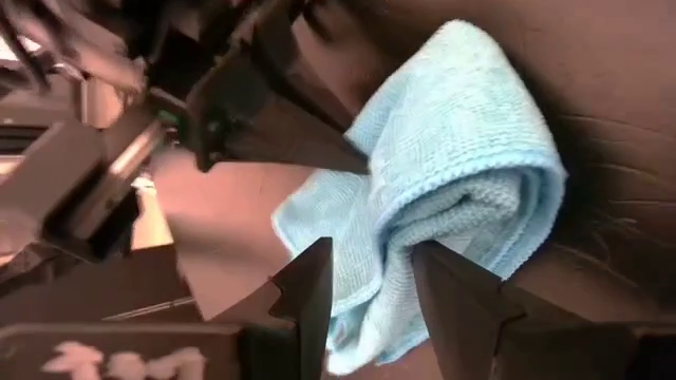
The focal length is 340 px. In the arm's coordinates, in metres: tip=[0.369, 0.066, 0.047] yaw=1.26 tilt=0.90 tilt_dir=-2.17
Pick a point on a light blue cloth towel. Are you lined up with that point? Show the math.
Light blue cloth towel: at (461, 188)
Where the gripper would land if it went straight down: (391, 244)
Gap right in the image: about 0.019 m
Gap up in the image: about 0.020 m
Image right, in the arm's axes = (cos(yaw), sin(yaw)) = (cos(1.26), sin(1.26)) = (0.306, 0.952)
Image up, in the arm's axes = (-sin(yaw), cos(yaw)) = (-0.952, 0.306)
Move = gap right * image right + gap up * image up = 0.019 * (0.306, 0.952) + 0.020 * (-0.952, 0.306) = (-0.013, 0.024) m
Target = tip + move = (0.369, 0.066) + (-0.013, 0.024) = (0.356, 0.090) m
Length of the move = sqrt((-0.013)^2 + 0.024^2) = 0.027 m
Lined up (within 0.02 m)? 0.027 >= 0.02, so no
